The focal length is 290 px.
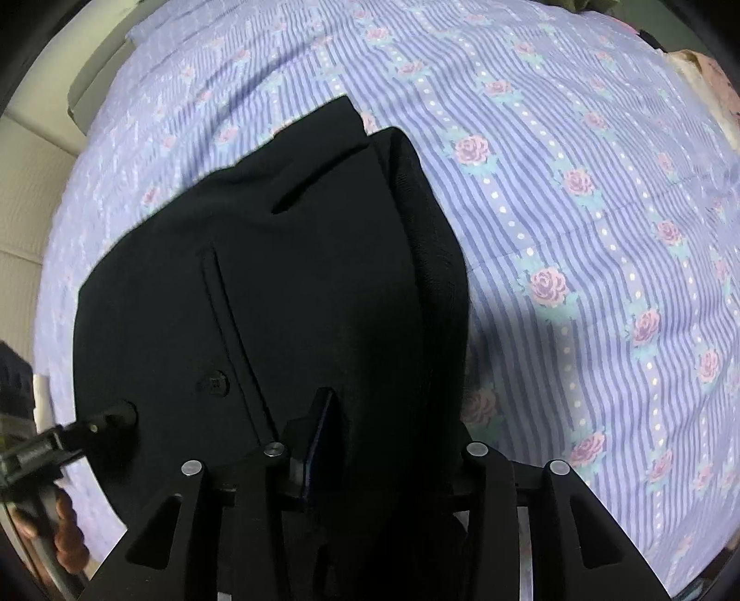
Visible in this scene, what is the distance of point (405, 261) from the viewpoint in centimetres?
10.8

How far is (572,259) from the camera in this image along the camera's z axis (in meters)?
0.101

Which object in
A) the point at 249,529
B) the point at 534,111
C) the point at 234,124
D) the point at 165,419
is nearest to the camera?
the point at 249,529

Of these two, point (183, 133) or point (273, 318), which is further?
point (183, 133)

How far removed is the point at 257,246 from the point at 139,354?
4.74 inches

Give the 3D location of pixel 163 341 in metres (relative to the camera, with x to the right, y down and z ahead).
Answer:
(-0.133, 0.015, 0.145)

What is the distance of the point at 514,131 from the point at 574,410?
139 mm

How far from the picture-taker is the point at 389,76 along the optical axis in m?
0.134

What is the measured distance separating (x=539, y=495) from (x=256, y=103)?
27.5cm

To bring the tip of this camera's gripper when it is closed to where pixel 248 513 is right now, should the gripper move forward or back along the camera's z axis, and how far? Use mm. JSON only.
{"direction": "back", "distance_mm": 80}

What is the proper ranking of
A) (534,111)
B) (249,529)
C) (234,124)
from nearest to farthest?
(249,529) < (534,111) < (234,124)

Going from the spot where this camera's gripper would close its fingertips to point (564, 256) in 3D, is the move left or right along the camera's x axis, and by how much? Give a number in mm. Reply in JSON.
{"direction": "right", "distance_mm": 82}

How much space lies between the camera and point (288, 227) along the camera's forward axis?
0.133 m

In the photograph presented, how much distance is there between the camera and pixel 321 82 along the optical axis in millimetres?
148

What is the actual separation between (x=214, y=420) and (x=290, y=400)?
53 millimetres

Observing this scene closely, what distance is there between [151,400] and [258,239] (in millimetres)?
130

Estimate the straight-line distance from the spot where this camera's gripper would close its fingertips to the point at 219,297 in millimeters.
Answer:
97

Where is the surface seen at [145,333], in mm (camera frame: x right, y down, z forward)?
(-155, 10, 150)

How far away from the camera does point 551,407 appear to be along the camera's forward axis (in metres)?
0.096

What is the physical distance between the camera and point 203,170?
6.32 inches

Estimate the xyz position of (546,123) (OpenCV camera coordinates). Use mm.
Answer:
(97, -108, 109)

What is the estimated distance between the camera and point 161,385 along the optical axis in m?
0.141

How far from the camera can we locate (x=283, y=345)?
124 millimetres

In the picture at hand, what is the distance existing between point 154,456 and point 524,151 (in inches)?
11.35

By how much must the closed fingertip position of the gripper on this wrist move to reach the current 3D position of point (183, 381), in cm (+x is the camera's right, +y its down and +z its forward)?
(-11.2, 0.1, 0.8)

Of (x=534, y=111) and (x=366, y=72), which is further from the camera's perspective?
(x=366, y=72)

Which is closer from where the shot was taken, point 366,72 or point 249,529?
point 249,529
